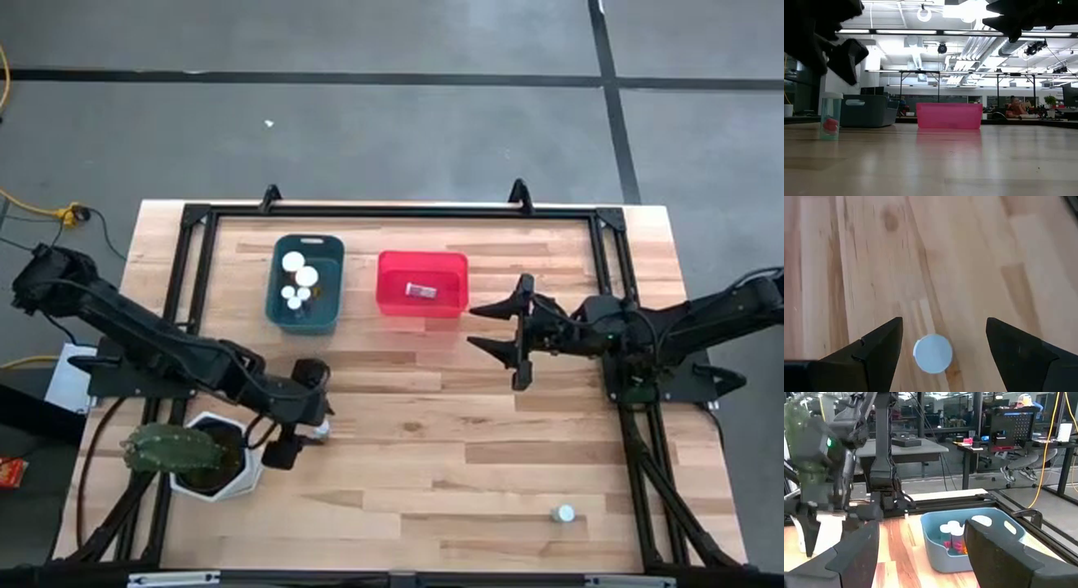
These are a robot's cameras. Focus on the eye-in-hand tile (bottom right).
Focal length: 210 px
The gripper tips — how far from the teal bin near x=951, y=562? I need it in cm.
approx. 33.5 cm
